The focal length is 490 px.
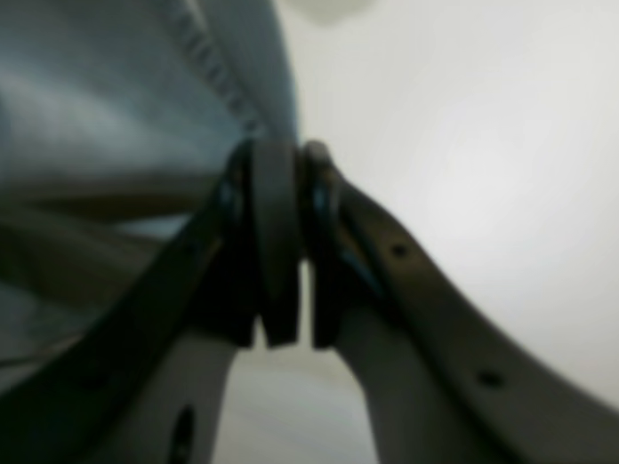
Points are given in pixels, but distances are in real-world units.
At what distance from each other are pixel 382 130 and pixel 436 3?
0.089 m

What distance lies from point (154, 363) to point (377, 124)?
21.5cm

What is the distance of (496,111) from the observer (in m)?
0.275

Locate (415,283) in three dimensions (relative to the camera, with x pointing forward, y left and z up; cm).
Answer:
(7.6, -1.6, -0.8)

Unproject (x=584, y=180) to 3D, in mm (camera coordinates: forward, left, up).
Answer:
(281, -157, 30)

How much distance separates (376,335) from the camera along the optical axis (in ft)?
0.263

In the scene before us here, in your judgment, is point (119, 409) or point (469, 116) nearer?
point (119, 409)

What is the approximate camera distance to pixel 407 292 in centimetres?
7.4

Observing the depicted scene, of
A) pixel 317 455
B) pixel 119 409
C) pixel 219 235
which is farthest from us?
pixel 317 455

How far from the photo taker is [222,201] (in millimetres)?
97

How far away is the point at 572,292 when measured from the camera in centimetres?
26.6

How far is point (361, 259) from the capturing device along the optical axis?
0.274 feet

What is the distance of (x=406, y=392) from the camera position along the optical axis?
70mm

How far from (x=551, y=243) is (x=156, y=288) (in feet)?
0.813

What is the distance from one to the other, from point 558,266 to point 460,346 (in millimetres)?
233

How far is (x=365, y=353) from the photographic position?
8.7 centimetres

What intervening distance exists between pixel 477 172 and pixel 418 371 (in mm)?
219

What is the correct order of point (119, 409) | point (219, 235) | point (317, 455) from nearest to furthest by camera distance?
point (119, 409) → point (219, 235) → point (317, 455)

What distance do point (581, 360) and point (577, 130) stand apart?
0.130 metres

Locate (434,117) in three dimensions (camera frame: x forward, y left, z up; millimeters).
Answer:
(264, -68, 62)

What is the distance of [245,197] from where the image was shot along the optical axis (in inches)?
3.92
